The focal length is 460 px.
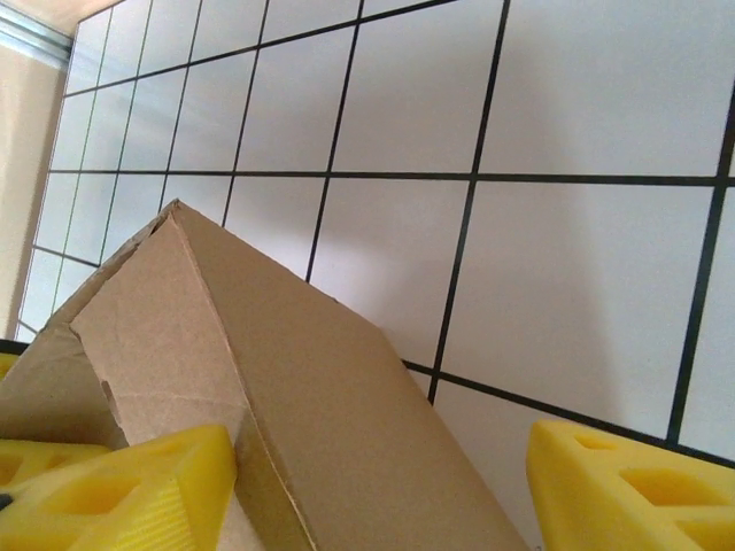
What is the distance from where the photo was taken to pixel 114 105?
1.618 feet

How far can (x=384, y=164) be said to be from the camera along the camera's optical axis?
262 mm

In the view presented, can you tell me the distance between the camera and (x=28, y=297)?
0.582 metres

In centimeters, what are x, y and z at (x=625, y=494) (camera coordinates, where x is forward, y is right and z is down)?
(6.2, 3.5, 2.9)

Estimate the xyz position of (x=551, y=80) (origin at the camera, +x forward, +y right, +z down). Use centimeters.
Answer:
(20.9, 8.6, -9.2)

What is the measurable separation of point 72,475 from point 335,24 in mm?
305

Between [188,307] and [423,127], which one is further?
[423,127]

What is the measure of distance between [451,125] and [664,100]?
0.310 ft

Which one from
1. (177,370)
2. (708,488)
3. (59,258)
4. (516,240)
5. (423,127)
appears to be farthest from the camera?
(59,258)

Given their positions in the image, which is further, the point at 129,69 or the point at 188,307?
the point at 129,69

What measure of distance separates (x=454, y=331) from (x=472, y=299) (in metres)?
0.018

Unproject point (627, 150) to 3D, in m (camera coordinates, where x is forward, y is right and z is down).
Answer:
(0.186, 0.108, -0.054)

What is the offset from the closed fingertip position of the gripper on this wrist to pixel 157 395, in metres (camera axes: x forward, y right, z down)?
(0.016, -0.053, -0.007)

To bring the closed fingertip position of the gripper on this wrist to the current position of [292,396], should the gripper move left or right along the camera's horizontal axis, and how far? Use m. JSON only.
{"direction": "left", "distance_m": 0.019}

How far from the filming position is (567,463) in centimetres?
7.5

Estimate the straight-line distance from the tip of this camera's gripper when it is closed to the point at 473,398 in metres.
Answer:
0.131

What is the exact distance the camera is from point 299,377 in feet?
0.373

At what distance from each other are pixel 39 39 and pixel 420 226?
2.272 feet

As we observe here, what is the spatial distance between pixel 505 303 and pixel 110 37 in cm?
56.0

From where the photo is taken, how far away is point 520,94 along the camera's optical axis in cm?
21.7

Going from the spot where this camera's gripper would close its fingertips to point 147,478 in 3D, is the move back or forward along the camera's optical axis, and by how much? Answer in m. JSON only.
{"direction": "back", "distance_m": 0.024}

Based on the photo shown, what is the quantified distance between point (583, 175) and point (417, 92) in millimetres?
106

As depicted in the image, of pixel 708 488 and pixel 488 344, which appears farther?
pixel 488 344

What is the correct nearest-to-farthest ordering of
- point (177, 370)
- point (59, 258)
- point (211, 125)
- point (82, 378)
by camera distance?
point (177, 370), point (82, 378), point (211, 125), point (59, 258)

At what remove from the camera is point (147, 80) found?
45.3 cm

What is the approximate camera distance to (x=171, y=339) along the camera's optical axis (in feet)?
0.358

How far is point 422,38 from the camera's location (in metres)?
0.256
